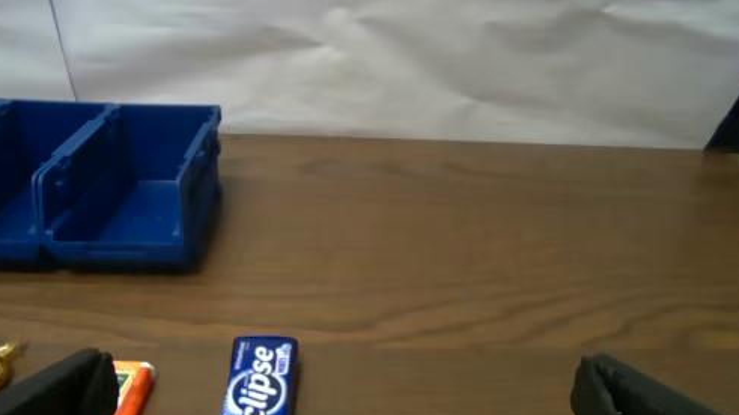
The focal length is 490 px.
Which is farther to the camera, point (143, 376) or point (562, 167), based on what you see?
point (562, 167)

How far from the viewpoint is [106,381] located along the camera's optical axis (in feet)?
0.30

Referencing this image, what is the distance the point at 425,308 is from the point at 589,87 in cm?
39.7

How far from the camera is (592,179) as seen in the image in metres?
0.57

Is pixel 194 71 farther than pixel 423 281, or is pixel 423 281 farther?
pixel 194 71

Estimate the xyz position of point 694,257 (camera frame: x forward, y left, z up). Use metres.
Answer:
(0.447, -0.288, -0.045)

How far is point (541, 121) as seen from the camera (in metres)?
0.62

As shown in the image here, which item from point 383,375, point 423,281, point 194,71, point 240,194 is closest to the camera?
point 383,375

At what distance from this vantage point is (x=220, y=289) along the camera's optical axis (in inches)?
14.20

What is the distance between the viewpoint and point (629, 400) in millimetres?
84

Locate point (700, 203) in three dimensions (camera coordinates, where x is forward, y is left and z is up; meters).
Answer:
(0.536, -0.352, 0.004)

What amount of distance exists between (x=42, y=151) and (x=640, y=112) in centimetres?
67.7

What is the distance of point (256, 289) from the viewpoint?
0.36m

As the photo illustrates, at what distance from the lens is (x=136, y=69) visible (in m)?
0.55

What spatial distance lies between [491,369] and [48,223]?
315mm

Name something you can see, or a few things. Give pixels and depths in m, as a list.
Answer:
- white sheet [396,32]: 0.546 m

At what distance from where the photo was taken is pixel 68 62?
1.757ft

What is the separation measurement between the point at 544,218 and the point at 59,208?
0.42 m
